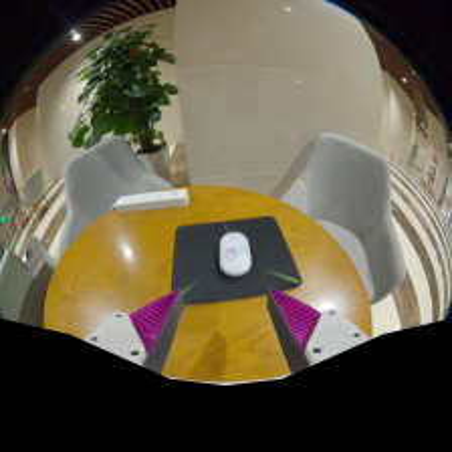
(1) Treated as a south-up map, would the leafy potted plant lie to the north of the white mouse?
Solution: No
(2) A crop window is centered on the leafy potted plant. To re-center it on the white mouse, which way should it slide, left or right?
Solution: Right
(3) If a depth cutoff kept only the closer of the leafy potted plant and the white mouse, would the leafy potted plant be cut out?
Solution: Yes
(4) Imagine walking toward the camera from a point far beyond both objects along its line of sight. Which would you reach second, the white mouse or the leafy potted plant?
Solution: The white mouse
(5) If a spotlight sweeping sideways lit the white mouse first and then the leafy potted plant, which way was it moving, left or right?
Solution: Left
